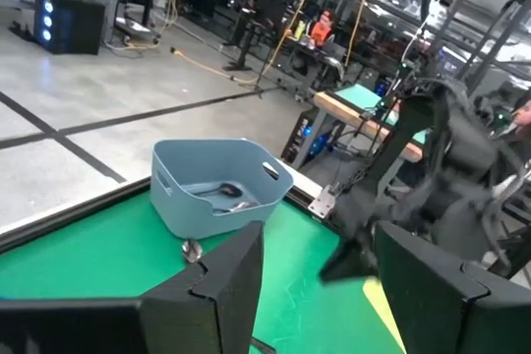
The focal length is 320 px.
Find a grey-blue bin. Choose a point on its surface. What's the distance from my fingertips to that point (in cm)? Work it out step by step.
Where the fingertips would meet: pixel (320, 235), depth ≈ 11.0 cm
Grey-blue bin: pixel (194, 163), depth ≈ 68.6 cm
Ahead = object depth − fingertip depth = 68.6 − 11.0 = 57.6 cm
Right of the fingertips ≈ -21.7 cm
Down from the fingertips ≈ -5.4 cm
Total distance = √(ahead² + right² + down²) = √(57.6² + (-21.7)² + (-5.4)²) = 61.8 cm
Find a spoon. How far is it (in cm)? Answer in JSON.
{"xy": [229, 190], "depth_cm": 74.9}
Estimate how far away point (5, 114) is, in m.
1.854
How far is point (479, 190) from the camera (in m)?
0.354
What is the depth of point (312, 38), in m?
3.624
